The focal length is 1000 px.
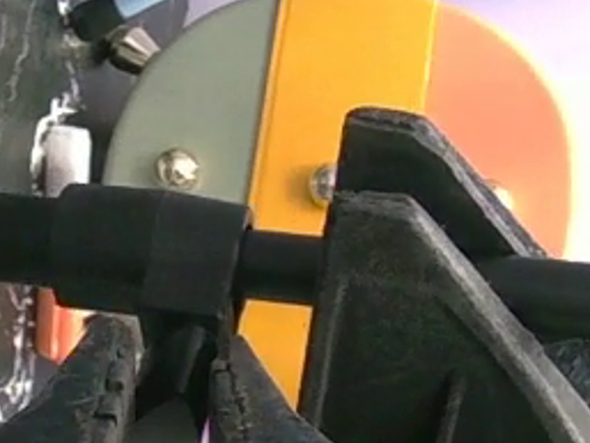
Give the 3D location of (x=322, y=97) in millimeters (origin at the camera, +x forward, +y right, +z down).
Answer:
(504, 12, -62)

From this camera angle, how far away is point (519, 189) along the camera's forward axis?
0.490m

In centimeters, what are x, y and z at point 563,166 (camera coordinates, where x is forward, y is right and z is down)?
(49.4, 12.7, -2.6)

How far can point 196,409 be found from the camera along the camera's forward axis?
143 millimetres

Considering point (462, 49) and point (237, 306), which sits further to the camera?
point (462, 49)

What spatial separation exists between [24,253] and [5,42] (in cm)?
27.2

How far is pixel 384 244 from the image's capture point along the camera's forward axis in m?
0.141

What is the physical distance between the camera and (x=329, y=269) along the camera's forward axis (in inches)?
5.72

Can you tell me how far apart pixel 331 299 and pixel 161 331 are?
26 mm

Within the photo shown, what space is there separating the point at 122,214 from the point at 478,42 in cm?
38.3

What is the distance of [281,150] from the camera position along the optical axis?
19.57 inches

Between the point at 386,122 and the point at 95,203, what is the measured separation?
48 millimetres

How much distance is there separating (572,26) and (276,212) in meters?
0.357

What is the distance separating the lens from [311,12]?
0.519 m

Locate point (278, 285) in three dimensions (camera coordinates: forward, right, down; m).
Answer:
(0.157, -0.003, 0.010)

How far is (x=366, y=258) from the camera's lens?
143 millimetres

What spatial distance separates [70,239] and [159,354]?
0.082 feet

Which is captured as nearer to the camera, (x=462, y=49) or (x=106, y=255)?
(x=106, y=255)

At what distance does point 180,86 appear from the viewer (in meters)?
0.514

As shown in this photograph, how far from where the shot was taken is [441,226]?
157 mm

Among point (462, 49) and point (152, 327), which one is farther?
point (462, 49)
